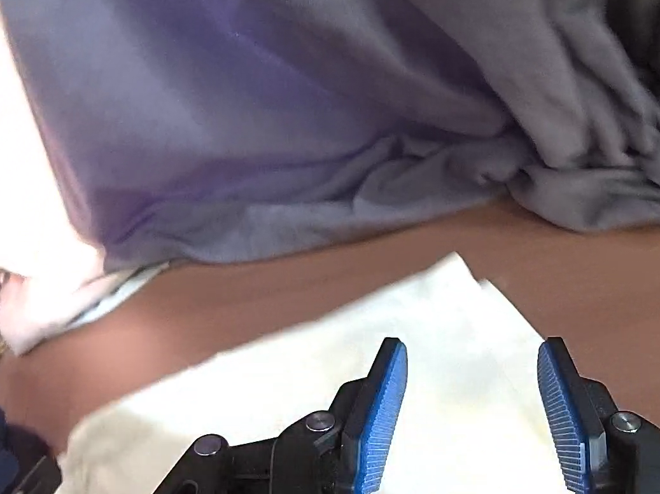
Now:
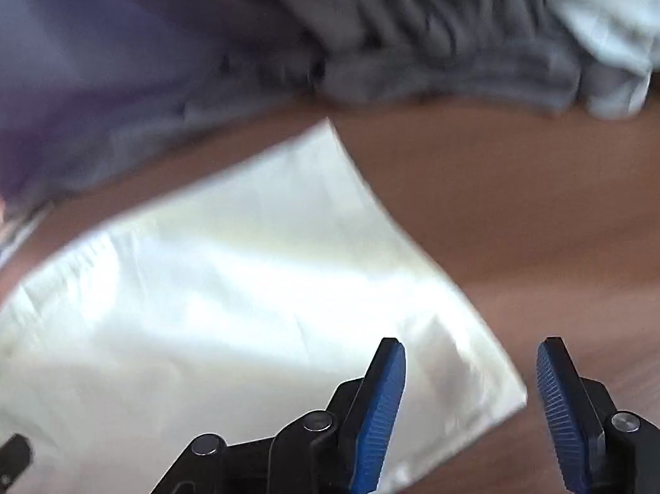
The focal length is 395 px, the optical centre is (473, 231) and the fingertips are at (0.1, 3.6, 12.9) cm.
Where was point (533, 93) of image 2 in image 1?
out of view
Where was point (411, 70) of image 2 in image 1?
[633, 196]
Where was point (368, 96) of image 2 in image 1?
[585, 220]
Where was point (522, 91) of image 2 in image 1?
out of view
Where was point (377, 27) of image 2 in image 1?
[604, 143]
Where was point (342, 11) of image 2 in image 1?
[573, 126]
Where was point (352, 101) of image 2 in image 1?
[567, 223]
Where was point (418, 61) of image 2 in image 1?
[641, 187]
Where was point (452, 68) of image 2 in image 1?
out of view
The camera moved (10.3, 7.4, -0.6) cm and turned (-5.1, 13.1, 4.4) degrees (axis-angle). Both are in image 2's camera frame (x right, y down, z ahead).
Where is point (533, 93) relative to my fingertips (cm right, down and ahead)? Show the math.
Match in image 1: out of view, so can't triangulate
Depth by eye ≈ 29.9 cm
Right of the camera ≈ 4.7 cm
Down from the camera ≈ -11.0 cm
From the fingertips = (right, down, depth) - fingertips = (4.7, -11.0, 29.9) - (0.1, 3.6, 12.9) = (4.6, -14.6, 17.0) cm
Between the fingers? no
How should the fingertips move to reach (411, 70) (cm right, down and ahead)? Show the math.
Match in image 1: (633, 196)
Lens distortion: too large to triangulate
Depth by eye ≈ 30.7 cm
Right of the camera ≈ -5.2 cm
Down from the camera ≈ -13.4 cm
From the fingertips = (right, down, depth) - fingertips = (-5.2, -13.4, 30.7) - (0.1, 3.6, 12.9) = (-5.3, -17.0, 17.8) cm
Between the fingers? no
